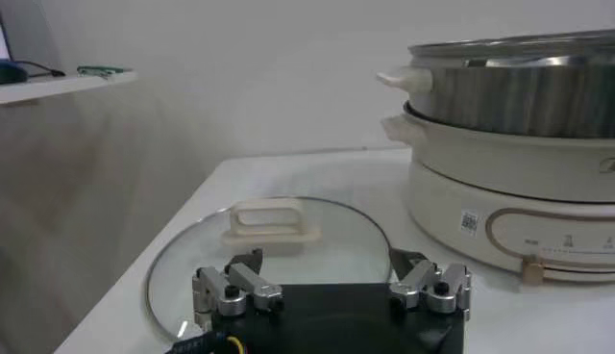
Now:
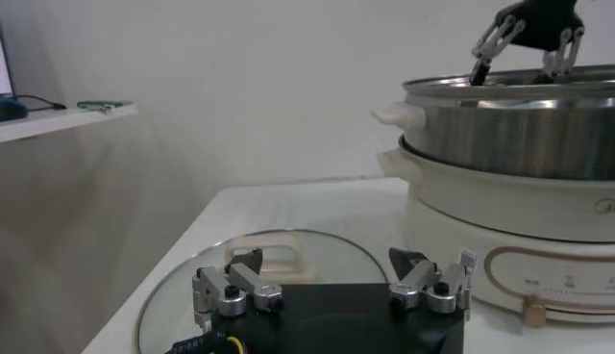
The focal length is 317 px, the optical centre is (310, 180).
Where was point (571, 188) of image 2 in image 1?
[576, 147]
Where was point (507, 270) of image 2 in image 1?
[508, 231]
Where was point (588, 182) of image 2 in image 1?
[595, 141]
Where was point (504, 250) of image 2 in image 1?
[505, 212]
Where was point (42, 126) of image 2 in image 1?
[43, 90]
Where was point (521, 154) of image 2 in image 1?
[528, 113]
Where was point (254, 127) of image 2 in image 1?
[256, 96]
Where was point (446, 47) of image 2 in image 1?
[454, 12]
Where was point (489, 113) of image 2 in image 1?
[497, 72]
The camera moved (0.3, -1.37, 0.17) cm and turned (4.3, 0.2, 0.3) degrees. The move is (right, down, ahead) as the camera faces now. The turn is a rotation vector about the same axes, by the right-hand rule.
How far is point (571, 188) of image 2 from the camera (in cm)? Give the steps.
In image 1: (576, 147)
Lens distortion: small
With the camera's turn undone = (576, 147) rotated by (-4.3, -0.2, -0.3) degrees = (573, 170)
Parallax in y = 170 − 188 = -18 px
Pixels from centre = 170 − 180 = -10 px
Depth = (focal length × move down − pixels from centre × move ahead) / parallax = (317 × (-1.37) − (-10) × 0.17) / (-18) = (-434.29 − (-1.7)) / (-18) = -432.59 / (-18) = 24.0 cm
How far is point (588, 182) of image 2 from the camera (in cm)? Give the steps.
In image 1: (595, 141)
Lens distortion: small
With the camera's turn undone = (595, 141) rotated by (-4.3, -0.2, -0.3) degrees = (591, 164)
Parallax in y = 164 − 182 = -18 px
Pixels from centre = 164 − 180 = -16 px
Depth = (focal length × move down − pixels from centre × move ahead) / parallax = (317 × (-1.37) − (-16) × 0.17) / (-18) = (-434.29 − (-2.72)) / (-18) = -431.57 / (-18) = 24.0 cm
